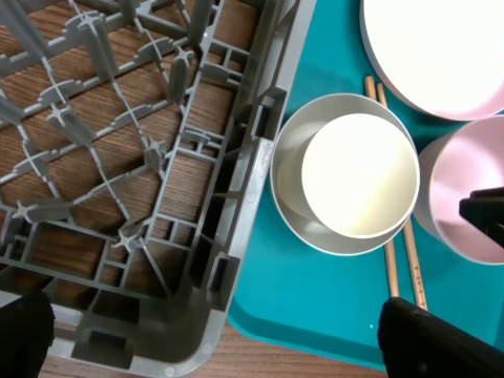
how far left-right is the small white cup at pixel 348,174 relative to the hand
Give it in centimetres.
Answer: Right 8.1 centimetres.
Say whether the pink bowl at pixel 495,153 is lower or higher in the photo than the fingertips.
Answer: Higher.
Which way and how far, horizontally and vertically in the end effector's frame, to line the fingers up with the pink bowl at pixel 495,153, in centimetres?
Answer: Right 24.6 centimetres / down 3.0 centimetres.
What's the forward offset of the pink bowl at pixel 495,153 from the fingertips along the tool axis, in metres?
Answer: 0.212 metres.
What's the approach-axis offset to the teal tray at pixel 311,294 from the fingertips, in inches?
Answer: 6.0 inches.
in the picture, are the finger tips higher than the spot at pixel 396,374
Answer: Yes.
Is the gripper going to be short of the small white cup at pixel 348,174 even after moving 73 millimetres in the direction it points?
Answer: Yes.
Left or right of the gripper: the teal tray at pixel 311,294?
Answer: Right.
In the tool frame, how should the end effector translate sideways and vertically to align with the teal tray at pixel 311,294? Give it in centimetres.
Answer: Right 8.1 centimetres / down 13.7 centimetres.
